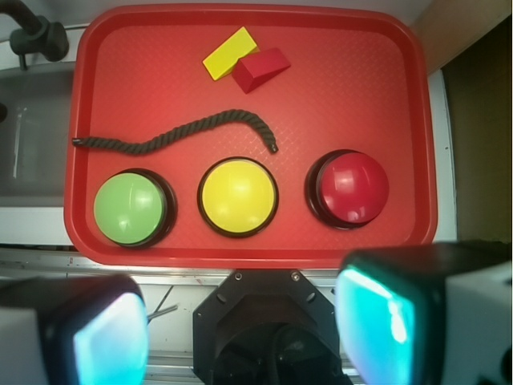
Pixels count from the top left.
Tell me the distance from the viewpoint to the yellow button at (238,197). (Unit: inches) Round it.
Estimated at 10 in.

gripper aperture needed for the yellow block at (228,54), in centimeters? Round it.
Close to 3 cm.

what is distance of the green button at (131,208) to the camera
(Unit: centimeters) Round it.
Approximately 26 cm.

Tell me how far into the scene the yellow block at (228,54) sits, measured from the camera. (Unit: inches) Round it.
The depth is 12 in.

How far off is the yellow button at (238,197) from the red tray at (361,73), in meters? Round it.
Straight line: 0.22 m.

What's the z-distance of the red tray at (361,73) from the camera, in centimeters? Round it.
About 31 cm.

